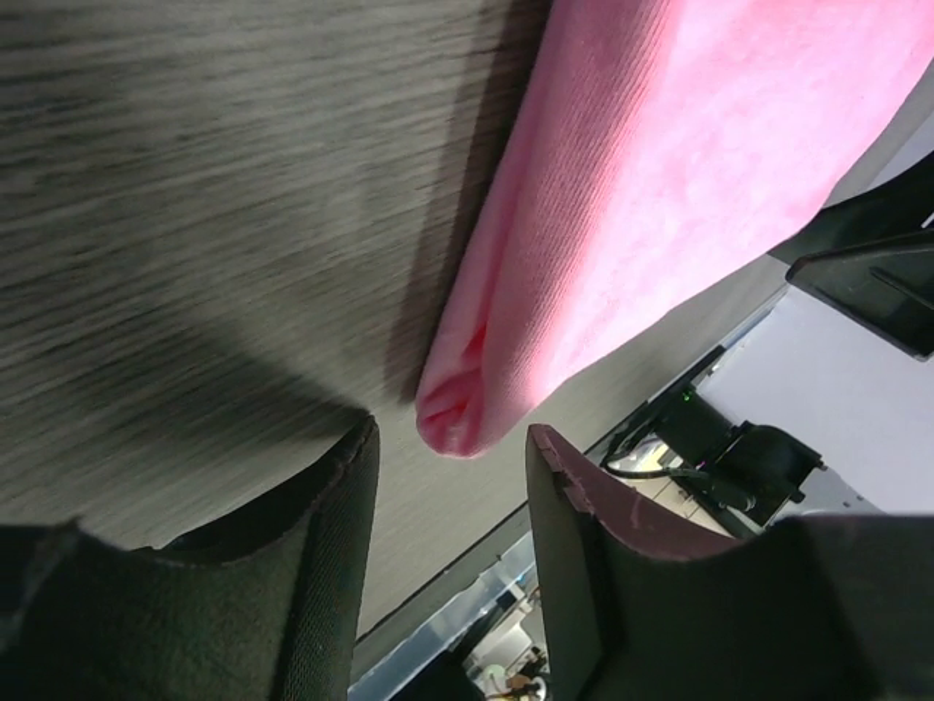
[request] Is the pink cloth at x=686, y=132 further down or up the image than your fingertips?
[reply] In the image, the pink cloth at x=686, y=132 appears further up.
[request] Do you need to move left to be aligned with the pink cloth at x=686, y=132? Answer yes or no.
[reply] no
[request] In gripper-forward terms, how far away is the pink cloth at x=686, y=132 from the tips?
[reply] About 4.3 centimetres, forward only.
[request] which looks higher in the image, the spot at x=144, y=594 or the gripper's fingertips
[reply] In the image, the gripper's fingertips appear higher than the spot at x=144, y=594.
